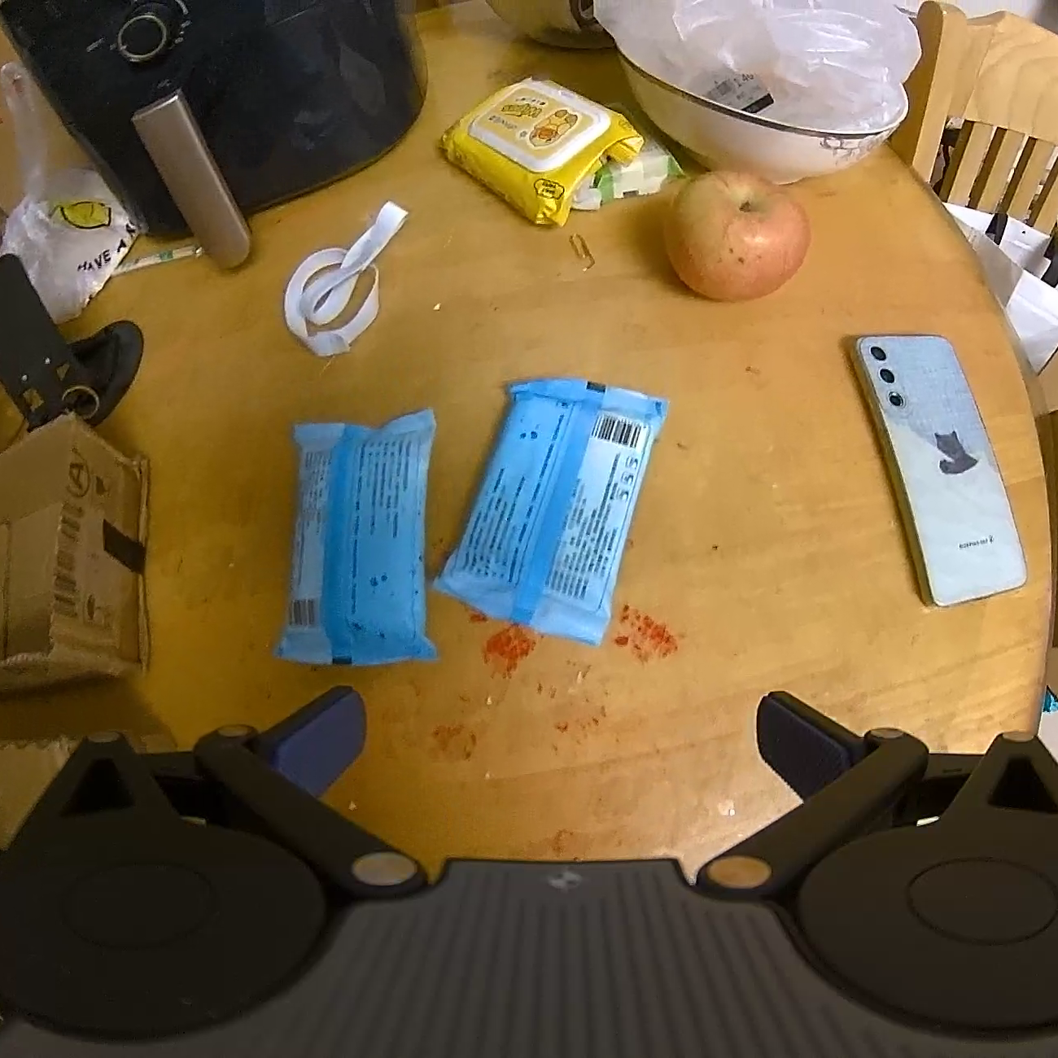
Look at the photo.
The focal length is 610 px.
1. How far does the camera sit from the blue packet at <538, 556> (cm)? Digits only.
27.2
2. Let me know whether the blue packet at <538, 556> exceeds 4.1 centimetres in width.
yes
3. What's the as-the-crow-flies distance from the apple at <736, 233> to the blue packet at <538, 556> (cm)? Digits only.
18.5
